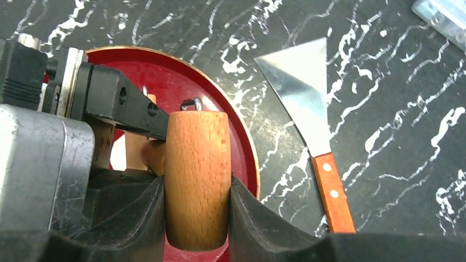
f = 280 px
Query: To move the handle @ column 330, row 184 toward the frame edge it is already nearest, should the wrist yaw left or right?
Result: left
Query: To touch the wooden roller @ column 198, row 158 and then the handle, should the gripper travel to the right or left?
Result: right
